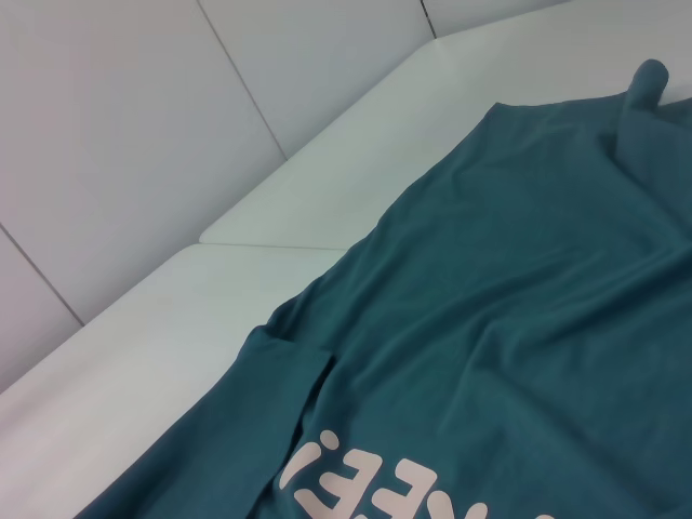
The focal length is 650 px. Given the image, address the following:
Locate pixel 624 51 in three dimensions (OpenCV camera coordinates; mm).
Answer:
(299, -232, 727)

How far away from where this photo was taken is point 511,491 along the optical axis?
1.083ft

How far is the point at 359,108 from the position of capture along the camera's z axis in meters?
1.051

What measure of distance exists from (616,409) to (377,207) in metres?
0.401

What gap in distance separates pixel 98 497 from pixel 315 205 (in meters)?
0.420

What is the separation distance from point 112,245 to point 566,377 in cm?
67.8

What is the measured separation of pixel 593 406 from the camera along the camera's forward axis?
0.348 metres

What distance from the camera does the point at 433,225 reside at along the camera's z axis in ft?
1.948

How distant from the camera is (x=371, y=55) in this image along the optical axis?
111.2 centimetres

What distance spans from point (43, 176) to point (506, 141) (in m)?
0.555

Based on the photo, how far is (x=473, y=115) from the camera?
2.578ft

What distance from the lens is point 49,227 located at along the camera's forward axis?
82.6cm

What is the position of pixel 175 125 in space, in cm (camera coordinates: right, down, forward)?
(-24.4, -18.9, 91.2)

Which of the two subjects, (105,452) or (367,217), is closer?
(105,452)

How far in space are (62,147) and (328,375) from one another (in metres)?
0.539

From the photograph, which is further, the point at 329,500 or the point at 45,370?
the point at 45,370

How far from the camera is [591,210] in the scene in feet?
1.624

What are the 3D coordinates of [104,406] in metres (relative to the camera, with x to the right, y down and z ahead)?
(-0.235, 0.136, 0.626)

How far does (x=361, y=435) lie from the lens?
412 millimetres

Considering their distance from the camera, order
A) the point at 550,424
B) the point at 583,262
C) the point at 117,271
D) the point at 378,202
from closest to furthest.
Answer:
the point at 550,424 → the point at 583,262 → the point at 378,202 → the point at 117,271

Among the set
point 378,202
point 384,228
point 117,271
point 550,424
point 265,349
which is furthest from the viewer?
point 117,271

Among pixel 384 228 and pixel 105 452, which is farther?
pixel 384 228

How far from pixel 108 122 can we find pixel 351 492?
2.129ft
